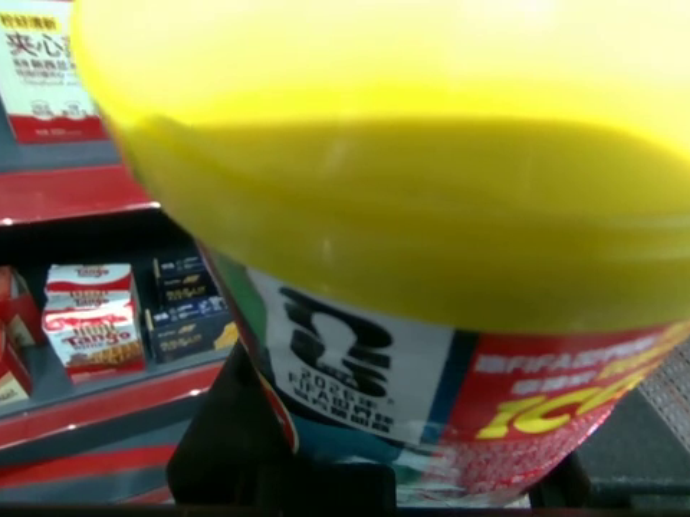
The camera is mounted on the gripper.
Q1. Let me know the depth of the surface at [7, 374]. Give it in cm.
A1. About 63.3 cm from the camera.

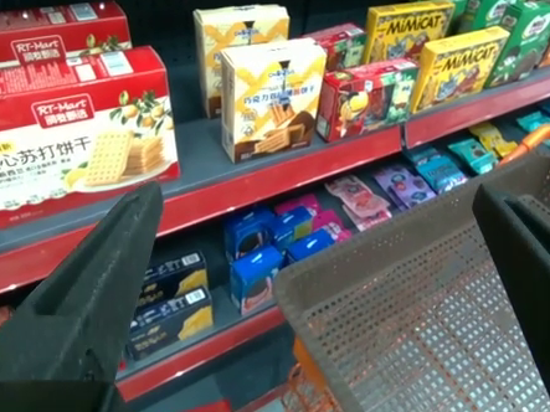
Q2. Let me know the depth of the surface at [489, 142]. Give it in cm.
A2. About 129.1 cm from the camera.

